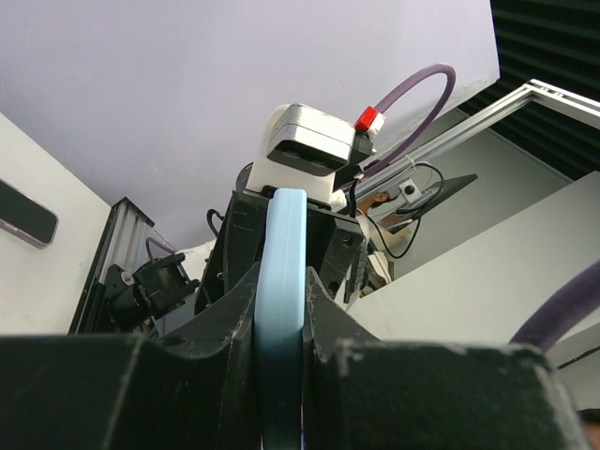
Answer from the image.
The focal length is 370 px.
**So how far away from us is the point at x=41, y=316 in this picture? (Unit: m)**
0.476

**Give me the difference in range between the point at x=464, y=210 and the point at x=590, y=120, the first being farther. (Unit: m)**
2.210

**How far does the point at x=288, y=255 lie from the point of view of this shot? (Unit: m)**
0.107

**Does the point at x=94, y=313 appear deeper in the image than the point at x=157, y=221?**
No.

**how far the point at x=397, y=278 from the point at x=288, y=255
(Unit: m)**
2.765

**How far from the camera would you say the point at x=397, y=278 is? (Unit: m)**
2.744

